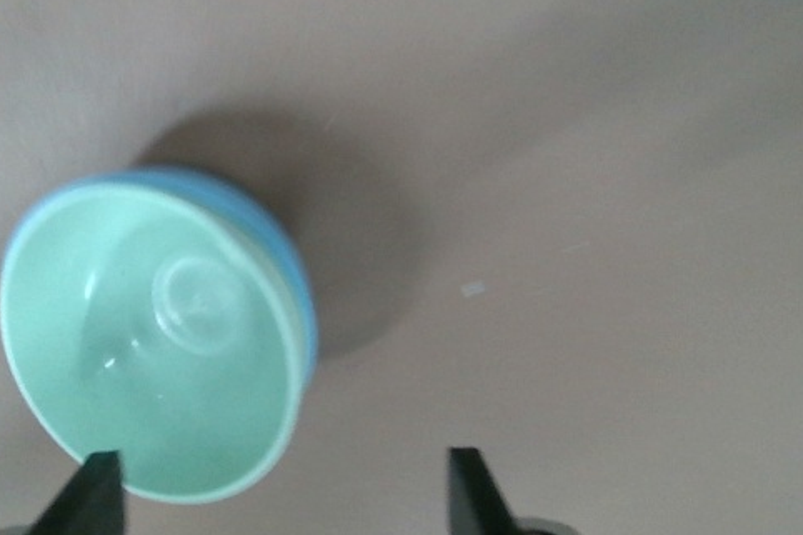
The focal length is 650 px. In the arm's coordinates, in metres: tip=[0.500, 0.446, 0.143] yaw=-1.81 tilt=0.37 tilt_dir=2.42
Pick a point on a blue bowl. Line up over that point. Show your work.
Blue bowl: pixel (294, 280)
Going straight down, the gripper lands at: (357, 231)
Gap right in the picture ≈ -0.020 m
Gap up in the picture ≈ -0.003 m
Picture right, in the arm's axes = (cos(yaw), sin(yaw)) = (cos(-1.81), sin(-1.81)) = (-0.237, -0.972)
Picture up, in the arm's axes = (-sin(yaw), cos(yaw)) = (0.972, -0.237)
Move = gap right × picture right + gap up × picture up = -0.020 × (-0.237, -0.972) + (-0.003) × (0.972, -0.237) = (0.002, 0.020) m
Goal = tip + move = (0.500, 0.446) + (0.002, 0.020) = (0.502, 0.466) m
Distance to move = √(0.002² + 0.020²) = 0.02010 m
Lined up already (within 0.02 m)? 0.02010 ≥ 0.02, so no
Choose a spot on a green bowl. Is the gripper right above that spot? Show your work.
Green bowl: pixel (150, 350)
Going straight down, the gripper lands at: (357, 231)
Gap right in the picture ≈ -0.084 m
Gap up in the picture ≈ -0.042 m
Picture right, in the arm's axes = (cos(yaw), sin(yaw)) = (cos(-1.81), sin(-1.81)) = (-0.237, -0.972)
Picture up, in the arm's axes = (-sin(yaw), cos(yaw)) = (0.972, -0.237)
Move = gap right × picture right + gap up × picture up = -0.084 × (-0.237, -0.972) + (-0.042) × (0.972, -0.237) = (-0.021, 0.092) m
Goal = tip + move = (0.500, 0.446) + (-0.021, 0.092) = (0.479, 0.538) m
Distance to move = √((-0.021)² + 0.092²) = 0.094 m
Lined up (within 0.02 m)? 0.094 ≥ 0.02, so no
